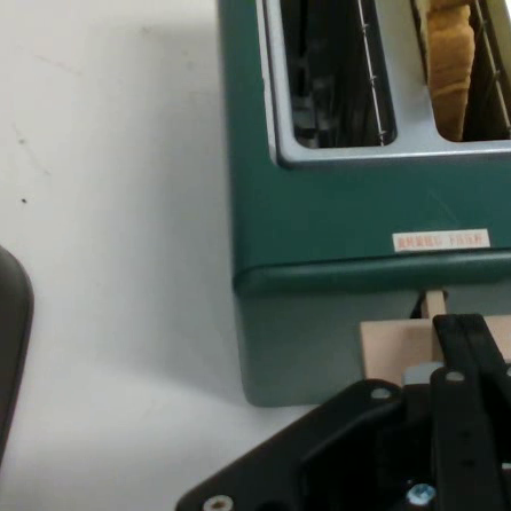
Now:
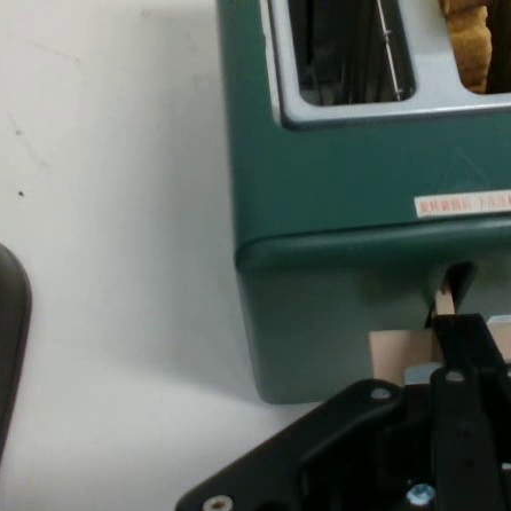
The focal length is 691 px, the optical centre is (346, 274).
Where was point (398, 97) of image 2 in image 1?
[381, 139]
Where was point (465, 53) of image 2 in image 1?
[442, 101]
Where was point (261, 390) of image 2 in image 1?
[248, 393]
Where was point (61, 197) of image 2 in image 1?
[62, 205]
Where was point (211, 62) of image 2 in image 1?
[207, 79]
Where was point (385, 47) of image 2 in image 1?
[371, 90]
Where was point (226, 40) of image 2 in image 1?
[228, 83]
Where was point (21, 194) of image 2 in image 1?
[23, 201]
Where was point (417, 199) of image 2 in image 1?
[395, 236]
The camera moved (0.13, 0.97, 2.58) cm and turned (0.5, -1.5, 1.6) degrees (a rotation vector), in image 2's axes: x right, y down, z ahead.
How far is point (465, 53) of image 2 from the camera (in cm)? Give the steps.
Same point in image 1: (442, 101)
Lens distortion: small
With the camera's turn undone = (442, 101) rotated by (-0.5, 1.5, -1.6) degrees = (455, 104)
Disparity in y = 104 − 53 = 51 px
Pixels from centre = 104 − 274 = -170 px
Depth = (focal length × move down − pixels from centre × move ahead) ÷ disparity = (691 × 0.97 − (-170) × 2.58) ÷ 51 = (670.27 − (-438.6)) ÷ 51 = 1108.87 ÷ 51 = 21.7 cm
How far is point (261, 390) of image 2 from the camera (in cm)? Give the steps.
Same point in image 1: (248, 393)
Lens distortion: small
With the camera's turn undone = (248, 393) rotated by (-0.5, 1.5, -1.6) degrees = (270, 401)
Disparity in y = 401 − 390 = 11 px
Pixels from centre = 401 − 274 = 127 px
Depth = (focal length × move down − pixels from centre × move ahead) ÷ disparity = (691 × 0.97 − 127 × 2.58) ÷ 11 = (670.27 − 327.66) ÷ 11 = 342.61 ÷ 11 = 31.1 cm
